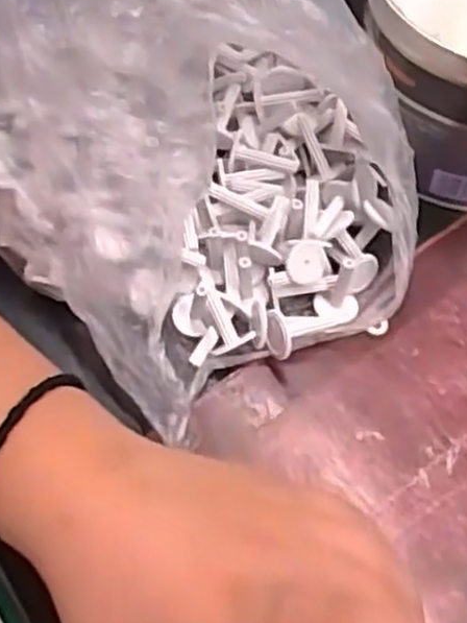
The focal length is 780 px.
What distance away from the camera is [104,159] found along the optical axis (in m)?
0.331

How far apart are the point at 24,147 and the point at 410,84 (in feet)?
0.571

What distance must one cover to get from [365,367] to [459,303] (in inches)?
2.19

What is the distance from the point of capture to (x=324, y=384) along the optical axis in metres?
0.349

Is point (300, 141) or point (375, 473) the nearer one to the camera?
point (375, 473)

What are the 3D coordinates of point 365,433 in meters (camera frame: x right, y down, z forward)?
(0.056, 0.049, 0.337)

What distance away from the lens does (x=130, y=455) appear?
0.932ft

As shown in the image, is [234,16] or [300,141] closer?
[234,16]

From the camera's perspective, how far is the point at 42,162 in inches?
14.04

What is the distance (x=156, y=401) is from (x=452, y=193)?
0.564ft

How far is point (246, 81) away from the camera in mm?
381

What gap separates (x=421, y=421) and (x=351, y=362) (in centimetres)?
3.9

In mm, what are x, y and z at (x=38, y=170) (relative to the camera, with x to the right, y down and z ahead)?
(-88, -65, 358)

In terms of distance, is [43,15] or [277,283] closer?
[43,15]

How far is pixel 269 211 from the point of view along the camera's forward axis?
0.356 meters

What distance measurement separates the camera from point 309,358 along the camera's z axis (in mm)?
356

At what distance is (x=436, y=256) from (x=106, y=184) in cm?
15.8

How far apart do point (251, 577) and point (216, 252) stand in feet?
0.516

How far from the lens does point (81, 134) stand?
14.04 inches

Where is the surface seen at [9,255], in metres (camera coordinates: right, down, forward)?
(-0.101, -0.027, 0.369)

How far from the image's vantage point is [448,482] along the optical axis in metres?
0.328
